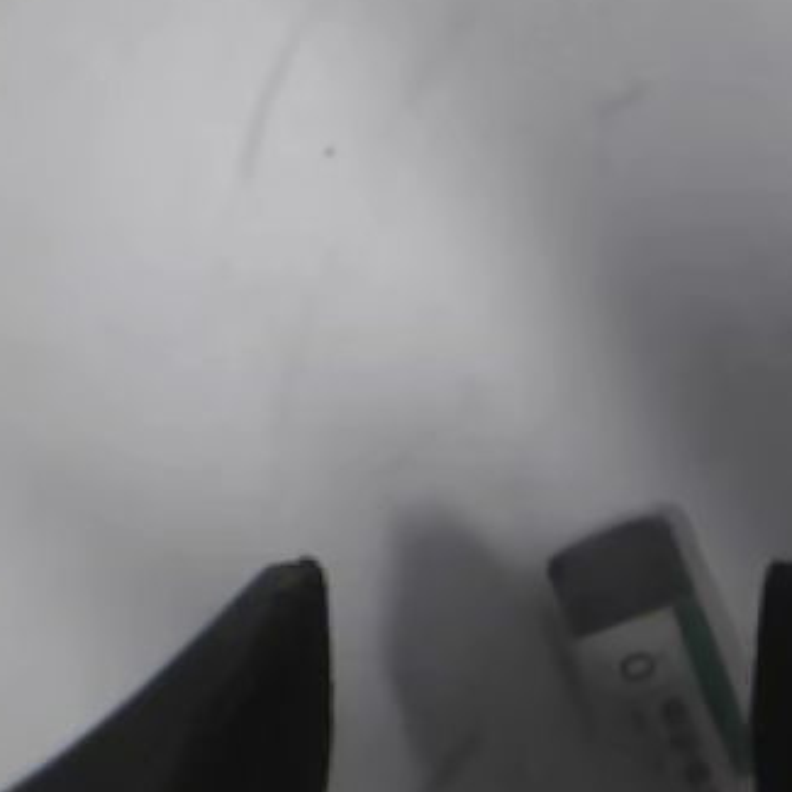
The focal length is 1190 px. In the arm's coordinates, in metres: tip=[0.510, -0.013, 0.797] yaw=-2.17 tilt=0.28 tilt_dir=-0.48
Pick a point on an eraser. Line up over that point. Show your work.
Eraser: pixel (654, 668)
Spot straight below the gripper: (543, 611)
Offset right in the image ~ 0.013 m
Offset up in the image ~ -0.006 m
Image right, in the arm's axes = (cos(yaw), sin(yaw)) = (cos(-2.17), sin(-2.17)) = (-0.564, -0.826)
Image up, in the arm's axes = (-sin(yaw), cos(yaw)) = (0.826, -0.564)
Move = offset right * image right + offset up * image up = 0.013 * (-0.564, -0.826) + (-0.006) * (0.826, -0.564) = (-0.012, -0.007) m
Goal = tip + move = (0.510, -0.013) + (-0.012, -0.007) = (0.498, -0.020) m
Distance to move = sqrt((-0.012)**2 + (-0.007)**2) = 0.014 m
Lined up before the move (within 0.02 m)? 0.014 < 0.02, so yes
